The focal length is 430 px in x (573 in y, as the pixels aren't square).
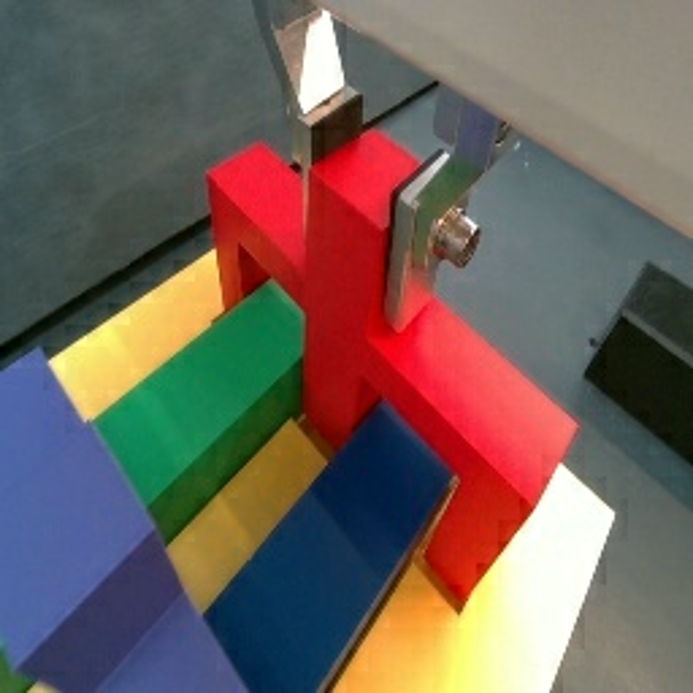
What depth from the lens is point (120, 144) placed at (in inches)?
12.00

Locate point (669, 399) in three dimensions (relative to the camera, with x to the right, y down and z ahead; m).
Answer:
(0.212, 0.024, 0.269)

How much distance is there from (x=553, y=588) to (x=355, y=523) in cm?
8.9

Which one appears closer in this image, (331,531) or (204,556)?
(331,531)

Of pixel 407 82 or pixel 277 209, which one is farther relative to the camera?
pixel 407 82

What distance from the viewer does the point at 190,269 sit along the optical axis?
0.244 m

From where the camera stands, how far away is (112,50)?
11.85 inches

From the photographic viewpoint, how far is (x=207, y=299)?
23.3 centimetres

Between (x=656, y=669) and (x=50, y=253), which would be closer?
(x=656, y=669)

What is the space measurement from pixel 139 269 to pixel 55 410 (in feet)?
0.634

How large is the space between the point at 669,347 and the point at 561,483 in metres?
0.127

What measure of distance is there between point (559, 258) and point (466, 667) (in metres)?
0.303

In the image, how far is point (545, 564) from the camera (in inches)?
6.94

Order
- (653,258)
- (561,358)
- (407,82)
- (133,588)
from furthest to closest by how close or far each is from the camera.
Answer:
(407,82) → (653,258) → (561,358) → (133,588)

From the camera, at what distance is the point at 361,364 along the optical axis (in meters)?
0.151

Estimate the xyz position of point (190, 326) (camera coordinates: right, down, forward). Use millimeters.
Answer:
(-78, -9, 223)

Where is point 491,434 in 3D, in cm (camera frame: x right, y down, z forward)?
(4.6, 1.9, 12.8)

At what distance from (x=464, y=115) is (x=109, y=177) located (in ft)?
0.937

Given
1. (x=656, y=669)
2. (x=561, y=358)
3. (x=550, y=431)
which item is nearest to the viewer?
(x=550, y=431)

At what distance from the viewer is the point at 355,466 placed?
6.27 inches

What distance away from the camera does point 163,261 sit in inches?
12.78

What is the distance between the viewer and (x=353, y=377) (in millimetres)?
159

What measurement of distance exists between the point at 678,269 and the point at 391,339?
0.382 m
